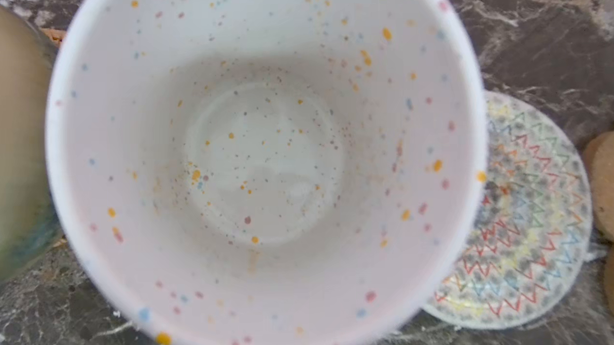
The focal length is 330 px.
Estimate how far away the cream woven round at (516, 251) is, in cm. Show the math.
True size ≈ 9.6 cm
Edges: (493, 329), (554, 123)
Apparent size = √((554 − 493)² + (329 − 123)²) = 215 px
Distance from the camera = focal length × true size ÷ apparent size = 330 × 9.6 ÷ 215 = 14.7 cm
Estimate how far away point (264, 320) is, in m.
0.07
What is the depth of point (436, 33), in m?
0.07
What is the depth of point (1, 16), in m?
0.10
